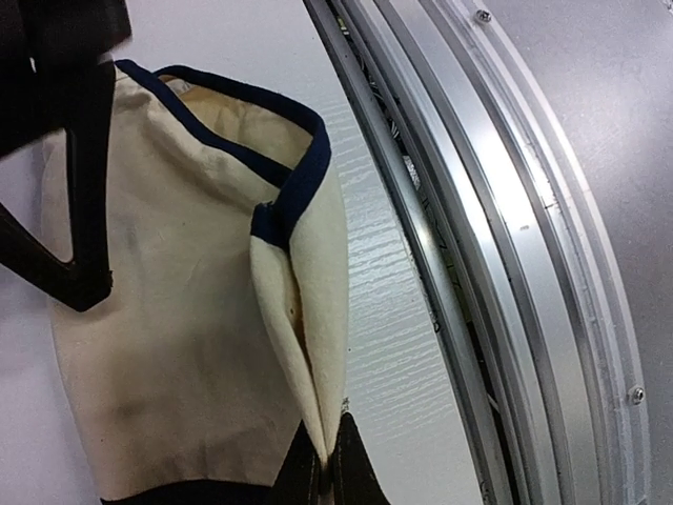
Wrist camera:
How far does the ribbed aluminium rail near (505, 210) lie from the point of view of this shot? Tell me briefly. The ribbed aluminium rail near (505, 210) lies at roughly 15.5 cm from the camera.
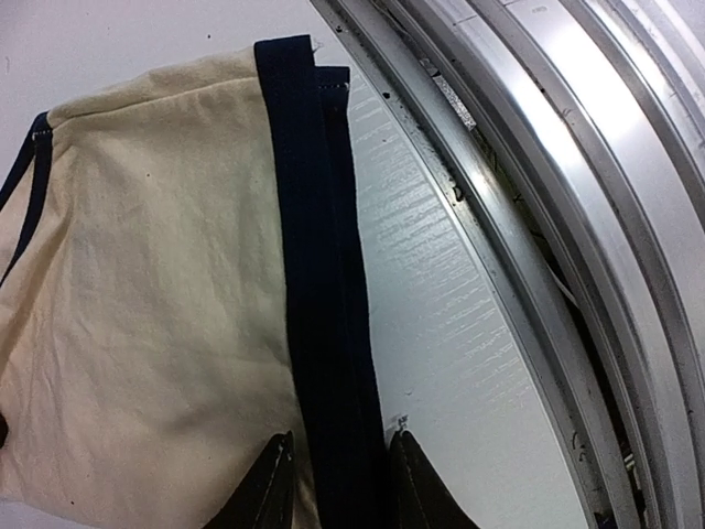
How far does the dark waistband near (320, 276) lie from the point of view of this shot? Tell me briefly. The dark waistband near (320, 276) lies at roughly 9.6 cm from the camera.
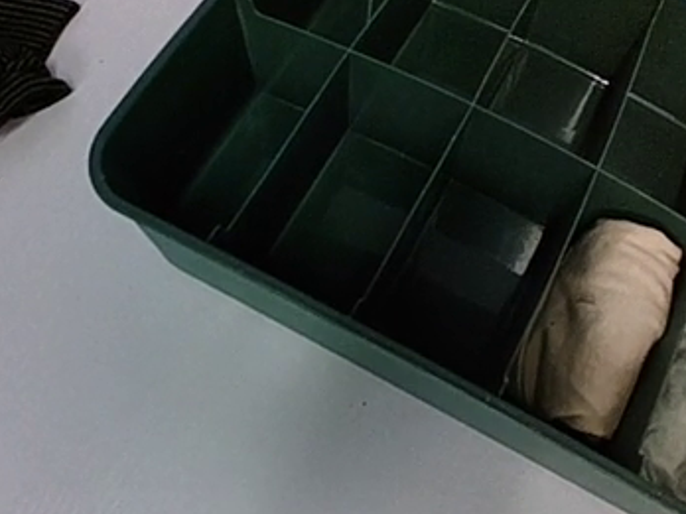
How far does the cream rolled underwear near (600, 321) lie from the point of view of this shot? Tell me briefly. The cream rolled underwear near (600, 321) lies at roughly 26.5 cm from the camera.
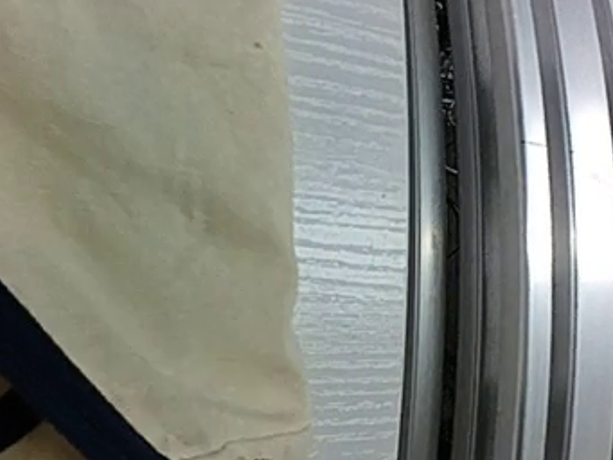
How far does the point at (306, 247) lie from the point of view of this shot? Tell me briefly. The point at (306, 247) lies at roughly 13.9 cm from the camera.
